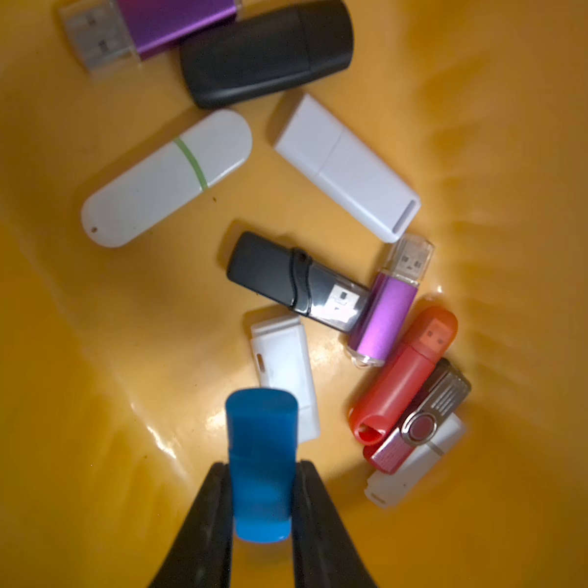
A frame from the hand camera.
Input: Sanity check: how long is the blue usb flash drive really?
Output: About 3.9 cm.
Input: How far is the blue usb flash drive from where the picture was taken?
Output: About 7.7 cm.
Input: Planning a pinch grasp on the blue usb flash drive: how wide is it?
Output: About 1.6 cm.
